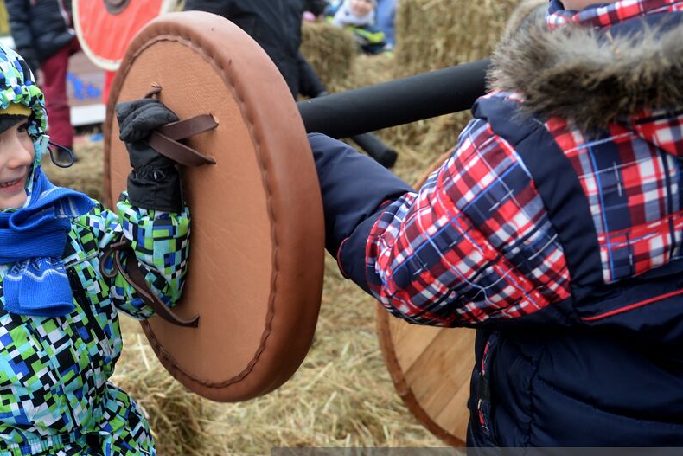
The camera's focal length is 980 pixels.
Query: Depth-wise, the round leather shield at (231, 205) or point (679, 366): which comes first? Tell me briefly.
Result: That would be point (679, 366).
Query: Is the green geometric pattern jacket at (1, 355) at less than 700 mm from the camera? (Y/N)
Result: N
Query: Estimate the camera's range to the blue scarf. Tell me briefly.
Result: Looks like 1184 mm.
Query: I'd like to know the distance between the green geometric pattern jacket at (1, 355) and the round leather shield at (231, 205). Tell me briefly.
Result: Straight line: 334 mm.
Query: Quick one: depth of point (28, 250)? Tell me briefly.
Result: Estimated at 1205 mm.
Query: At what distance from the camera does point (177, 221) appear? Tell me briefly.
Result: Maybe 1236 mm.
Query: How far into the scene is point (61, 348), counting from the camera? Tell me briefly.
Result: Close to 1231 mm.
